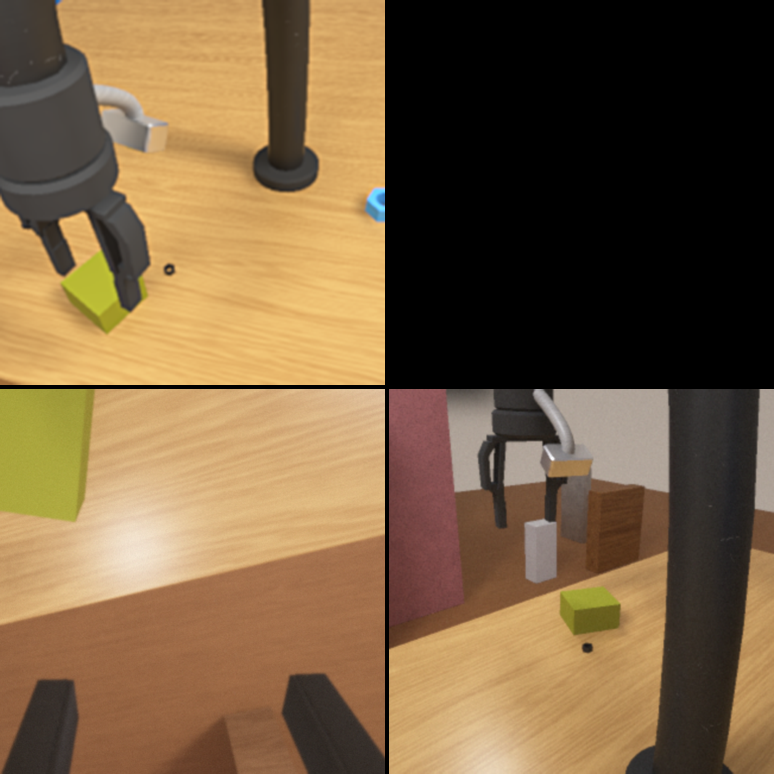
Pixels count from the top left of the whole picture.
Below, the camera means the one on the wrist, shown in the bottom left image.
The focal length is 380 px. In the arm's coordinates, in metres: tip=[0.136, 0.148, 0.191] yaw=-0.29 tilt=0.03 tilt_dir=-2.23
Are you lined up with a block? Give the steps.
Block: at (12, 448)
Where the gripper would land: (159, 521)
Offset right in the picture ≈ -0.067 m
Offset up in the picture ≈ 0.051 m
Picture right, in the arm's axes = (cos(yaw), sin(yaw)) = (cos(-0.29), sin(-0.29)) = (0.958, -0.286)
Picture up, in the arm's axes = (-sin(yaw), cos(yaw)) = (0.286, 0.958)
Move = offset right × picture right + offset up × picture up = -0.067 × (0.958, -0.286) + 0.051 × (0.286, 0.958) = (-0.050, 0.068) m
Goal = tip + move = (0.136, 0.148) + (-0.050, 0.068) = (0.086, 0.216) m
Length of the move = √((-0.050)² + 0.068²) = 0.084 m
Lined up (within 0.02 m)? 0.084 ≥ 0.02, so no
